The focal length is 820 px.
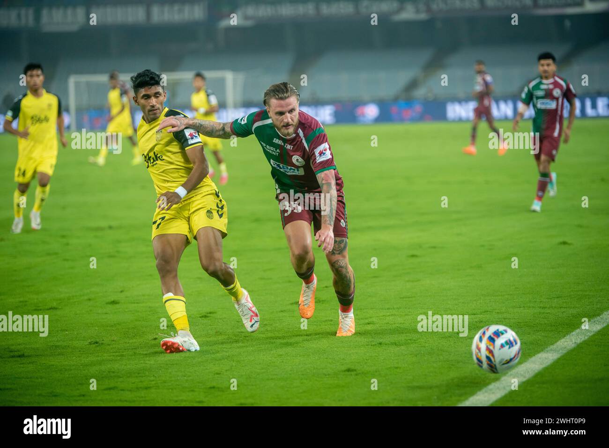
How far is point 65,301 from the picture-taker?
8.85 metres

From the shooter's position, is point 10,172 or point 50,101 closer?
point 50,101

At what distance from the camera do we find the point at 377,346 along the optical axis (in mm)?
6609

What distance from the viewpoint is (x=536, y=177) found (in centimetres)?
1858

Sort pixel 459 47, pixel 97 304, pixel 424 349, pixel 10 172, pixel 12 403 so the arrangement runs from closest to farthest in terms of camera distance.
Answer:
pixel 12 403 → pixel 424 349 → pixel 97 304 → pixel 10 172 → pixel 459 47

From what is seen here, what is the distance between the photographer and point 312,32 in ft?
167

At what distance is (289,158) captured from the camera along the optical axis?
6891 mm

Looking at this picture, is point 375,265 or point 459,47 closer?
point 375,265

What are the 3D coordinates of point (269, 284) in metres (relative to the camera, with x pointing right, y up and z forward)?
(-0.40, -0.70, 9.34)

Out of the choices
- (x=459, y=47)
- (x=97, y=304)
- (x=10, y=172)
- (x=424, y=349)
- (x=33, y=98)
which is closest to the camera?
(x=424, y=349)

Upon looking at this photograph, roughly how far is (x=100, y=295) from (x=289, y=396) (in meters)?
4.36

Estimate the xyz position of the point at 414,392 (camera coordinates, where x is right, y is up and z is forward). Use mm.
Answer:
(724, -1109, 5359)

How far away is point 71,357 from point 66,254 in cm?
525

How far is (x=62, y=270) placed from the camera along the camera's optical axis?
1058cm

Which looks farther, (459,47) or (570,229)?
(459,47)

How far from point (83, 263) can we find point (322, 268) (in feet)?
10.9

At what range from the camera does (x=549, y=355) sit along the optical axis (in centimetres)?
612

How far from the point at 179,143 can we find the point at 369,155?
58.9 ft

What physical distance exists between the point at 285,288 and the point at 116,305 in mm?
1849

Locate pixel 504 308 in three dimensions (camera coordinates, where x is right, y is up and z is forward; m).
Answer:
(1.88, -0.79, 7.66)

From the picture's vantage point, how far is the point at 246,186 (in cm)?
1895

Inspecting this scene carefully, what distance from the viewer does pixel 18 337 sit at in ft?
24.2

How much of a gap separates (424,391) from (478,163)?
16.9 meters
